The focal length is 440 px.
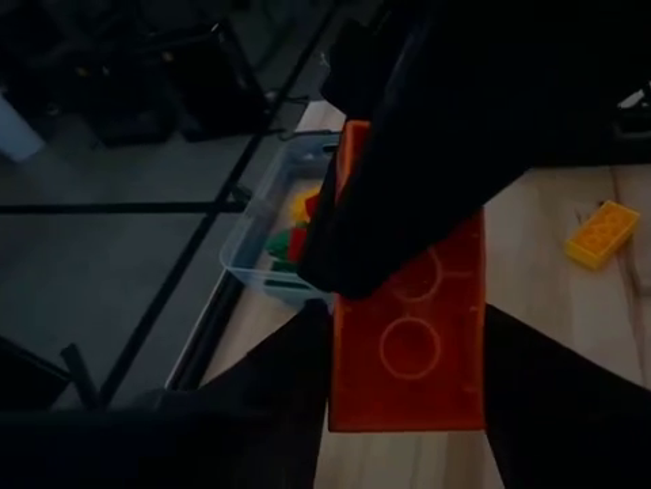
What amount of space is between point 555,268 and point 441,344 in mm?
359

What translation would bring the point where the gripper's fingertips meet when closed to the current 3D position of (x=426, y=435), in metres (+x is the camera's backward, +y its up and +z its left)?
(-0.233, -0.132, -0.061)

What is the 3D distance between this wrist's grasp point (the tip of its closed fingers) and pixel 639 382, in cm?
30.9

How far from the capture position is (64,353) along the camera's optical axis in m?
1.74

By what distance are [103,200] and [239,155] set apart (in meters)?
0.79

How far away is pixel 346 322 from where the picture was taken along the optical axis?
0.09 meters

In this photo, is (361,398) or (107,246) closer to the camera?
(361,398)

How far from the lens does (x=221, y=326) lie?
483 mm

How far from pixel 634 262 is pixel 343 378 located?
0.39 m

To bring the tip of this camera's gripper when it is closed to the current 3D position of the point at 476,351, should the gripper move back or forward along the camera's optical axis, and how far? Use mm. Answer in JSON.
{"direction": "back", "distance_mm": 19}

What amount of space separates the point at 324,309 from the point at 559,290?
0.35 m

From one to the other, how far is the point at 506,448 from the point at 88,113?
3159 mm

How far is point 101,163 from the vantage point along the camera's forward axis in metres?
2.76

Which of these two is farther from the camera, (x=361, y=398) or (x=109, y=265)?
(x=109, y=265)

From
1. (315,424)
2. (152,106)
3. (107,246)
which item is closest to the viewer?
(315,424)

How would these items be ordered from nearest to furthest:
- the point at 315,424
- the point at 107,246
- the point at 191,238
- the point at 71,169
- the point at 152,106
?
the point at 315,424 < the point at 191,238 < the point at 107,246 < the point at 152,106 < the point at 71,169

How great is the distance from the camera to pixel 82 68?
2.50 m

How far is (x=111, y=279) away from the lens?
6.505 ft

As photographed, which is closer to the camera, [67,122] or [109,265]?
[109,265]

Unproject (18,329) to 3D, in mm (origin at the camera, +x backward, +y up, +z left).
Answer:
(-1969, -362, 1301)

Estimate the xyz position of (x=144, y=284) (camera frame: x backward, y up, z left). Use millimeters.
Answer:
(-1889, -167, 747)

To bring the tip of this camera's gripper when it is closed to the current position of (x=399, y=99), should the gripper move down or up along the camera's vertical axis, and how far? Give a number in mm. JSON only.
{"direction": "up", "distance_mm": 46}

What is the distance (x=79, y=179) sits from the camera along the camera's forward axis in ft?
8.85

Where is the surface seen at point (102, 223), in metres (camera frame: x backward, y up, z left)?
(-2.311, 0.106, 1.119)

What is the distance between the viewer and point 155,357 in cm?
160.1

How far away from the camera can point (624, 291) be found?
1.170 ft

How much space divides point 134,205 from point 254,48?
1465 mm
